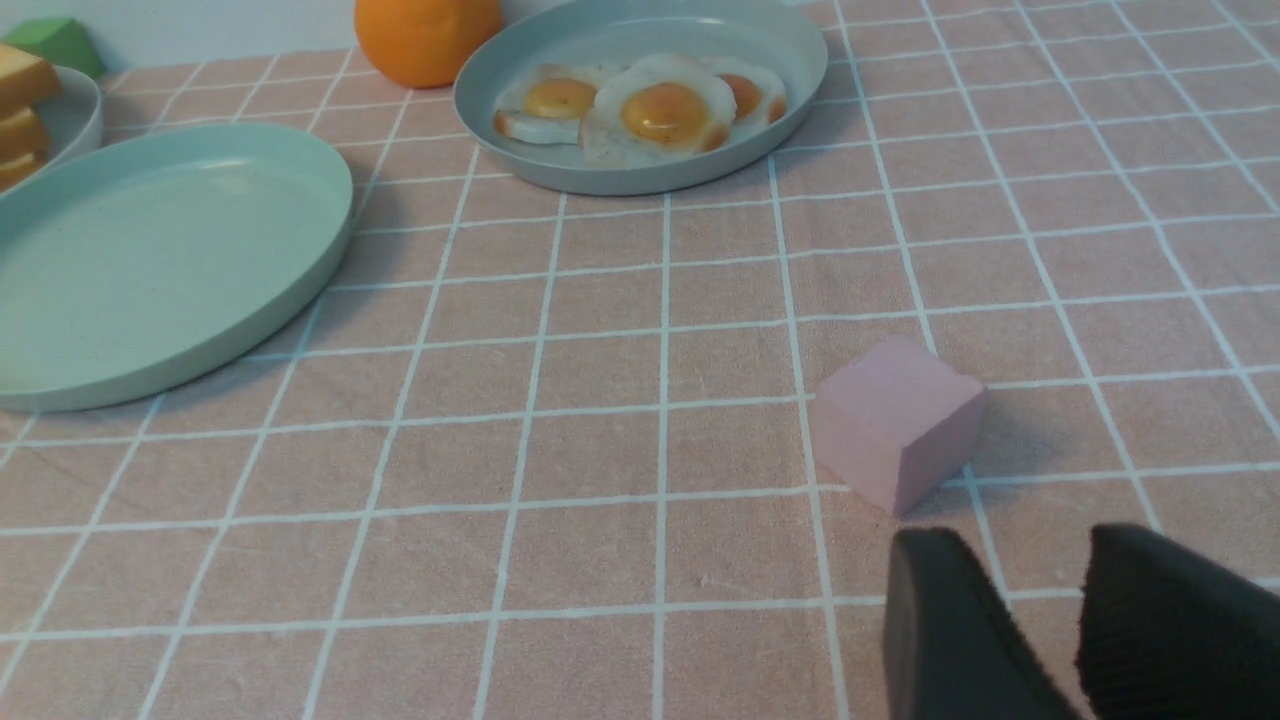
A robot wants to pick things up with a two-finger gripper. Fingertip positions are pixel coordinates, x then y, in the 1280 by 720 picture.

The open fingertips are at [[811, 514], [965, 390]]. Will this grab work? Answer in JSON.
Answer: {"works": true}

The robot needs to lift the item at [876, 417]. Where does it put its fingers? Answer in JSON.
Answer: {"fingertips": [[772, 409], [978, 545]]}

